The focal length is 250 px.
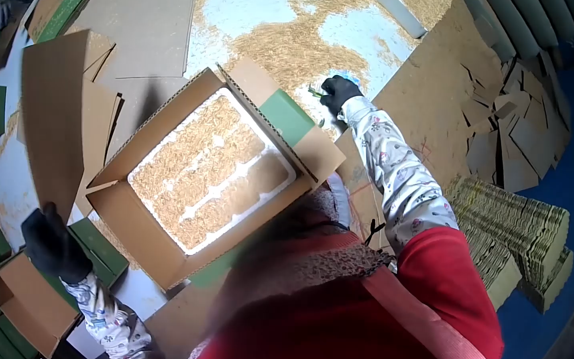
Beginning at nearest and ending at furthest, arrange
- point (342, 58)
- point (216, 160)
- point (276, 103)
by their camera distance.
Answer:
point (216, 160) → point (276, 103) → point (342, 58)

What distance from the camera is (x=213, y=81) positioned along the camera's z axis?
1.130 feet

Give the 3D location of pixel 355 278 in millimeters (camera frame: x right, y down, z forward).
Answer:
(70, 100, 227)

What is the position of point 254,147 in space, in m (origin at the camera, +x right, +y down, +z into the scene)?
(-0.050, -0.049, 0.369)

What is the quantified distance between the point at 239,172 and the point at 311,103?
10.09 inches

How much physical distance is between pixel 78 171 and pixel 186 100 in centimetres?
21.6

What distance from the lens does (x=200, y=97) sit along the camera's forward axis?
1.145 feet

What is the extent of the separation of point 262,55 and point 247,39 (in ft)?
0.189

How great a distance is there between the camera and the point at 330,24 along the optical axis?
50.1 cm

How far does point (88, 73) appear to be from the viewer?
1.431ft

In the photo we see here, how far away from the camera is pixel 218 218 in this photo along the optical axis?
0.387 meters

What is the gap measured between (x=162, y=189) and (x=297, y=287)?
27.7 centimetres

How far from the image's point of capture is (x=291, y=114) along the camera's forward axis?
1.463 ft

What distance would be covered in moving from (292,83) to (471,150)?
5.191 ft

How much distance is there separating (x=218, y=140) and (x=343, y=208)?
1.093ft

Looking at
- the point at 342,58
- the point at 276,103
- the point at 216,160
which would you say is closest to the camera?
the point at 216,160

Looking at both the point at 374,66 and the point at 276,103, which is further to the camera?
the point at 374,66

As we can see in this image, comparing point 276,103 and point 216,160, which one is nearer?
point 216,160

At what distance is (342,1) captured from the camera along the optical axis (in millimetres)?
484

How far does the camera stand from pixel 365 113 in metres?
0.428

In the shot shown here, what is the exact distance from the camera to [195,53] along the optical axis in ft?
1.595

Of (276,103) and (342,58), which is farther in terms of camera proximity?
(342,58)

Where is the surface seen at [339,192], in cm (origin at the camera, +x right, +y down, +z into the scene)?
(13.1, 3.4, 61.0)
